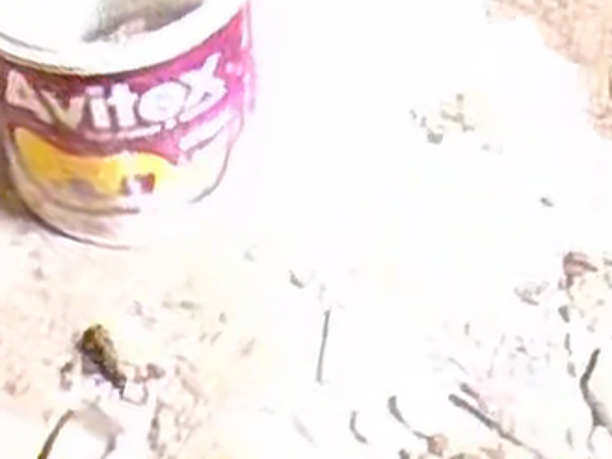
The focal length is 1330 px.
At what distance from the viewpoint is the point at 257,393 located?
0.828 meters

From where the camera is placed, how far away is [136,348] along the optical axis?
83.9 centimetres

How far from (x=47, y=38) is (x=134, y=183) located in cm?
16.2

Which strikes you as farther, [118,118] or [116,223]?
[116,223]

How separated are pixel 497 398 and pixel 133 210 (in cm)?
26.3

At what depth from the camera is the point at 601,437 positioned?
834 millimetres

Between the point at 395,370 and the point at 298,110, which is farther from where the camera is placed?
the point at 298,110

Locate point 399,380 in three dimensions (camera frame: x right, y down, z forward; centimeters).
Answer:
(5.9, 9.5, 84.5)

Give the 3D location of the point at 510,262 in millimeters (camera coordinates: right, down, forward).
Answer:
(139, 23, 901)

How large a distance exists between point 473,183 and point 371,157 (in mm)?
76

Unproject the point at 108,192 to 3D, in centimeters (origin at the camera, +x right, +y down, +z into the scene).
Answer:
(-12.5, -2.4, 84.9)

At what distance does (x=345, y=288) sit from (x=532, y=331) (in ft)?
0.418

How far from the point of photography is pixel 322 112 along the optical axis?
956mm

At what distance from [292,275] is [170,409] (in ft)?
0.409

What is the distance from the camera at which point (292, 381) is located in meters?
0.839

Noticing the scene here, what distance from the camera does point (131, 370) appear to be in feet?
2.733

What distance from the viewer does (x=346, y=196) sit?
0.923m

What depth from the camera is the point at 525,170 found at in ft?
3.147

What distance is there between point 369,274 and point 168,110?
19.6 cm

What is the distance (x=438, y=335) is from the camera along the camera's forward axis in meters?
0.869
